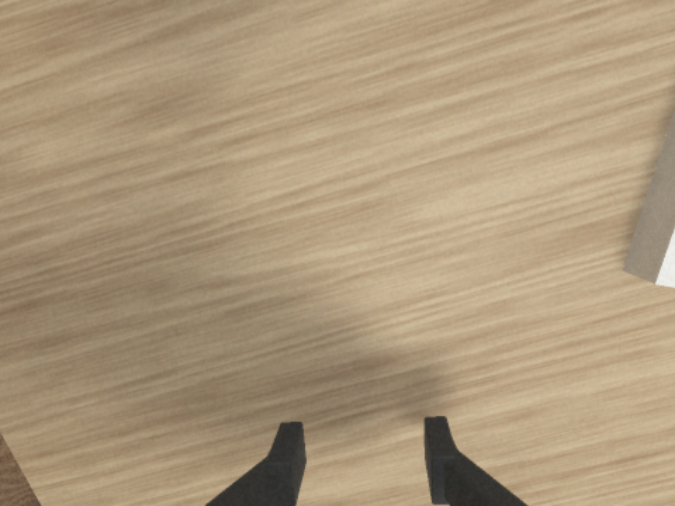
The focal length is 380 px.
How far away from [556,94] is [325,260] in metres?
0.113

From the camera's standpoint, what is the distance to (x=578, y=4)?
0.427ft

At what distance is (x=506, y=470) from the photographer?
17.2cm

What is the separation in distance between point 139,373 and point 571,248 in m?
0.197

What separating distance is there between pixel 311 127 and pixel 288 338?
0.090 meters

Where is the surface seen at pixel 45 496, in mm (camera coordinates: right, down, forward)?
(-140, 119, 202)

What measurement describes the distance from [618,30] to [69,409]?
0.925 feet

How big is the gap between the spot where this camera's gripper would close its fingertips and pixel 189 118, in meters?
0.147

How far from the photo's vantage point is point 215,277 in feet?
0.553

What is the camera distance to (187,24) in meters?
0.149

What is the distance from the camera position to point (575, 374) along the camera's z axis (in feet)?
0.521

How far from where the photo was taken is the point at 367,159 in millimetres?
151

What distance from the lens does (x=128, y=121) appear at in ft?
0.522

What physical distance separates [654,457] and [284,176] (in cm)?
21.3

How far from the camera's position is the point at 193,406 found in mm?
183

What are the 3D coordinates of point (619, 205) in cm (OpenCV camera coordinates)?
(11.6, -1.9, 14.2)

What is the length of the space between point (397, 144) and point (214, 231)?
8.3 centimetres

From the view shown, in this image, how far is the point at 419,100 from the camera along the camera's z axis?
14.4 centimetres

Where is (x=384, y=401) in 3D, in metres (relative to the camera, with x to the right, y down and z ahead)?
(0.022, 0.068, 0.172)
